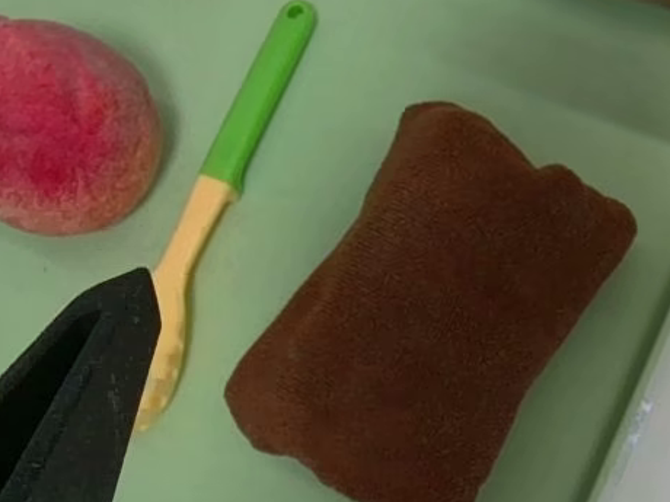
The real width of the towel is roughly 73 mm.
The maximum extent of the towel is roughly 110 mm.
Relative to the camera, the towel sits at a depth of 266 mm.
